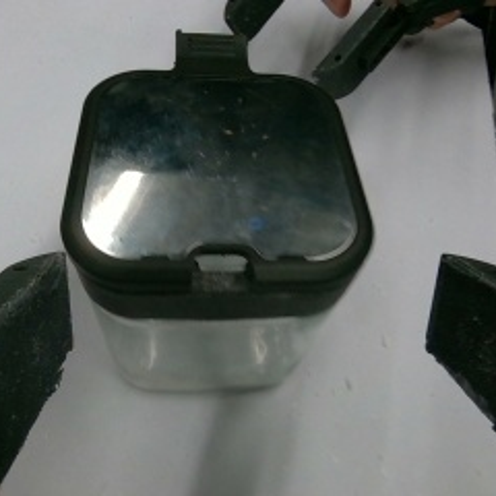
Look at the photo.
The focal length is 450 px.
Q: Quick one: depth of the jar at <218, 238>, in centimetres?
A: 9.9
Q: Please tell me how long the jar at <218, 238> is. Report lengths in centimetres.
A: 11.4
